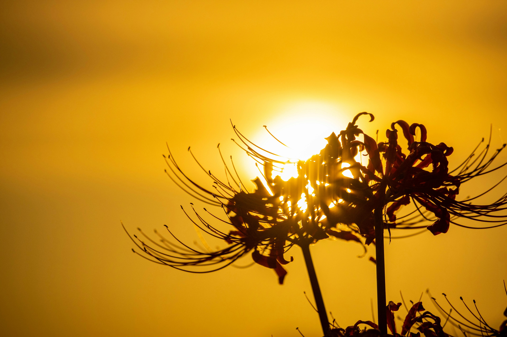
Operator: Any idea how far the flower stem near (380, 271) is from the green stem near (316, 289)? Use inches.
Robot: 2
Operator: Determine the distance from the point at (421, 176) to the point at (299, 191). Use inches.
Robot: 4
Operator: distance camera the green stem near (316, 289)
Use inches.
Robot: 12
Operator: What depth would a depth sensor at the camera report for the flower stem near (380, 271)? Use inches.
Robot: 12
